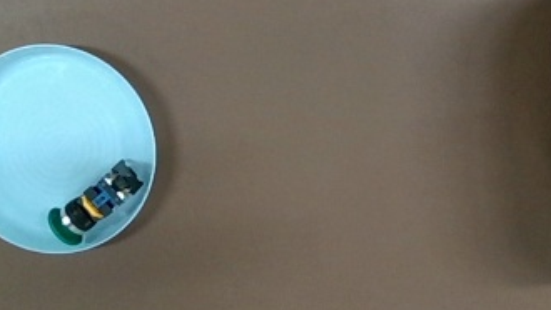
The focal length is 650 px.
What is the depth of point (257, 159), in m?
0.567
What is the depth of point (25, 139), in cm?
57.5
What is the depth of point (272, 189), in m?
0.569
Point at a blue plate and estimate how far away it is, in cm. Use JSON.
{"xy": [44, 119], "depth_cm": 57.2}
